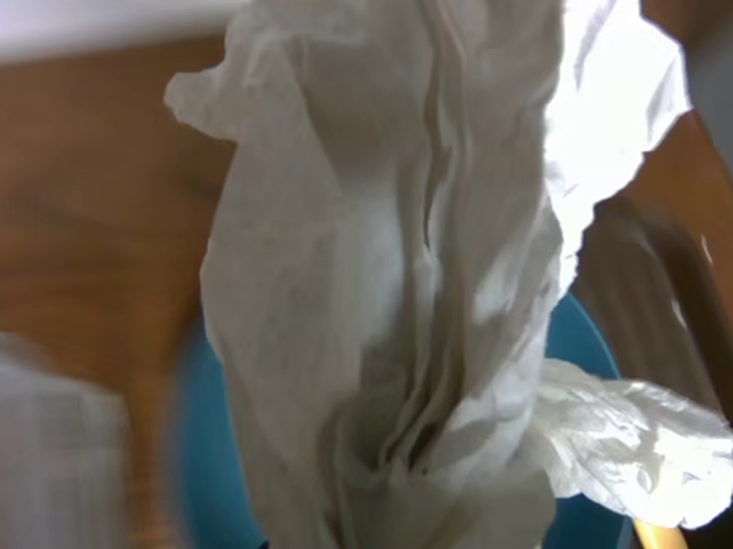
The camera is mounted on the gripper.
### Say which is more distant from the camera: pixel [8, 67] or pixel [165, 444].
pixel [8, 67]

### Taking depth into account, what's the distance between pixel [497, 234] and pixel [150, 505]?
23.7 cm

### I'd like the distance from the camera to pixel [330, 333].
10.1 cm

